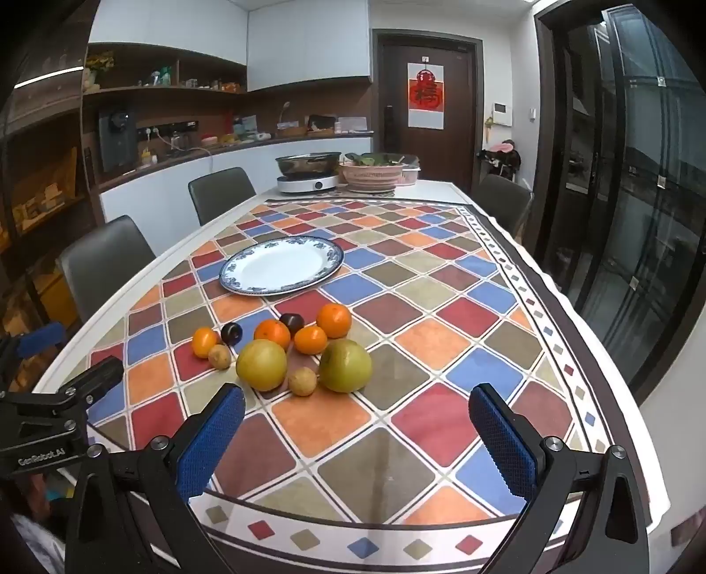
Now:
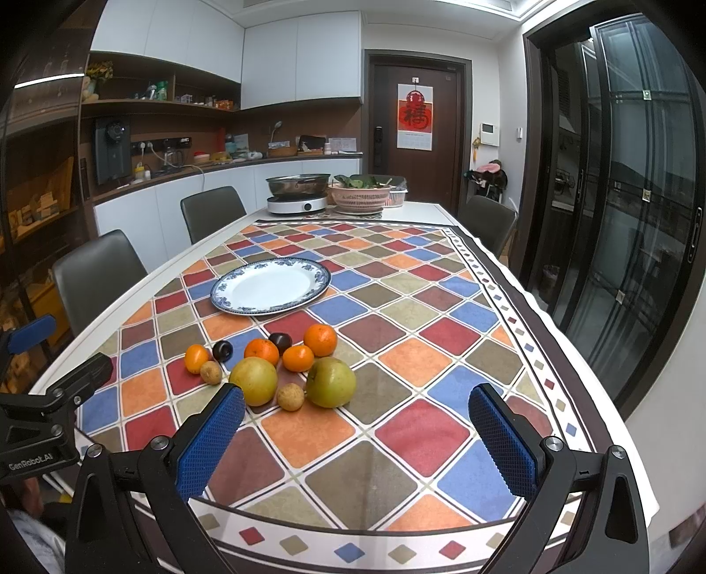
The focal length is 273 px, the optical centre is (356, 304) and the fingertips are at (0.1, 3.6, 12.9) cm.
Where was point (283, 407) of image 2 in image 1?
[294, 392]
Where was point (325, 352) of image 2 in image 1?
[339, 333]
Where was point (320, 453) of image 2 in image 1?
[333, 441]
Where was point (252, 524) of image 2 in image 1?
[261, 517]
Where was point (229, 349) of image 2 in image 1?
[239, 332]
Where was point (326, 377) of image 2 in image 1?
[340, 360]
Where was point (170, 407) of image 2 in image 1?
[178, 394]
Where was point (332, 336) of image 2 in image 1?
[346, 316]
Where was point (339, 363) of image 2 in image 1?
[354, 345]
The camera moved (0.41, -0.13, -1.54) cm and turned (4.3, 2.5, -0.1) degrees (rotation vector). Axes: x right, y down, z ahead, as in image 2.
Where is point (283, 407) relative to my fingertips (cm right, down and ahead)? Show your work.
In image 1: (294, 392)
Lens distortion: small
With the camera's turn undone = (294, 392) rotated by (-4.3, -2.5, 0.1) degrees = (279, 416)
Disparity in y = 416 - 407 = 9 px, too small to triangulate
Depth by eye ≈ 24.5 cm
Right of the camera ≈ -7.1 cm
Down from the camera ≈ 10.0 cm
Offset = (right, down, depth) - fingertips = (-7.1, 10.0, 24.5) - (0.1, 3.6, 12.9) = (-7.2, 6.4, 11.6) cm
Would the fingertips close on that exact spot? no
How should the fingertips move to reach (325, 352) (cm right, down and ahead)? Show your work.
In image 1: (339, 333)
Lens distortion: small
With the camera's turn undone = (339, 333) rotated by (-4.3, -2.5, 0.1) degrees = (327, 354)
Disparity in x = 327 - 325 = 2 px, too small to triangulate
Depth by eye ≈ 31.0 cm
Right of the camera = (x - centre x) * depth / focal length = (325 - 356) * 31.0 / 273 = -3.5 cm
Down from the camera = (y - centre y) * depth / focal length = (352 - 304) * 31.0 / 273 = 5.5 cm
Offset = (right, down, depth) - fingertips = (-3.5, 5.5, 31.0) - (0.1, 3.6, 12.9) = (-3.6, 1.9, 18.1) cm
Would the fingertips close on that exact spot? no
